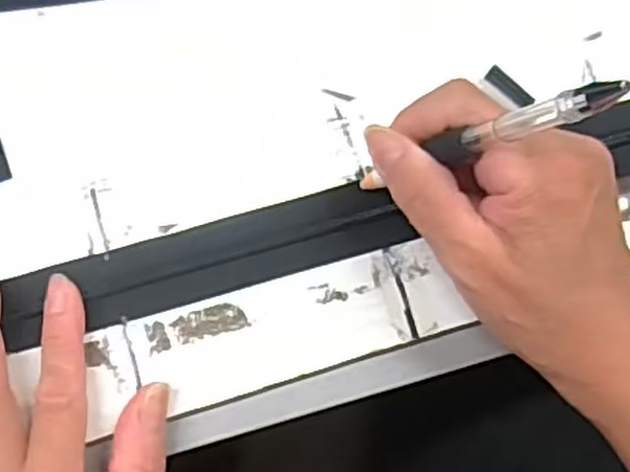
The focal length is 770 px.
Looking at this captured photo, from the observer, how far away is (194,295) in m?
0.32

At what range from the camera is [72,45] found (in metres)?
0.33

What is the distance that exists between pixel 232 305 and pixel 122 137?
88mm

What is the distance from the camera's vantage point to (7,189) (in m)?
0.32

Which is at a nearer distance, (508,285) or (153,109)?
(508,285)

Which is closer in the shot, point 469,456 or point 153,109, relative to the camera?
point 153,109

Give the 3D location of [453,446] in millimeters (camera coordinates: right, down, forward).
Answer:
(76, 119, 465)

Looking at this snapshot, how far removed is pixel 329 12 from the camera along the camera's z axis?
0.36m

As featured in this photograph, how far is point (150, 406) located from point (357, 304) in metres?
0.10

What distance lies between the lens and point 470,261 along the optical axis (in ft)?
0.94

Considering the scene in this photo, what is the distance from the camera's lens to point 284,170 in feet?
1.11

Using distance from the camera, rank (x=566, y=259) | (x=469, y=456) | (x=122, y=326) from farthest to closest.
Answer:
(x=469, y=456) → (x=122, y=326) → (x=566, y=259)

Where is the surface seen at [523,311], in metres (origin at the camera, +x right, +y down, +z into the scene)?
(0.072, 0.026, 0.289)

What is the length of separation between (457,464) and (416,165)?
9.22 inches

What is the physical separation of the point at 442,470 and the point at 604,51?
0.800ft

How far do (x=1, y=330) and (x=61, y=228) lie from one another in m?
0.05

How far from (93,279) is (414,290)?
0.441 feet

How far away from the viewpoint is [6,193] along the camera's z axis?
31.7cm

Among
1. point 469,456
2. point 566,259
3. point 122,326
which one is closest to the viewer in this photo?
point 566,259

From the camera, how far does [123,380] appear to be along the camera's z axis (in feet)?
1.02

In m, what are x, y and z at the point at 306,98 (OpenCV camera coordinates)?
(-0.004, -0.061, 0.347)

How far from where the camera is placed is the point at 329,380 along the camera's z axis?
335 mm

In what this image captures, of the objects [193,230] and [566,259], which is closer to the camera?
[566,259]
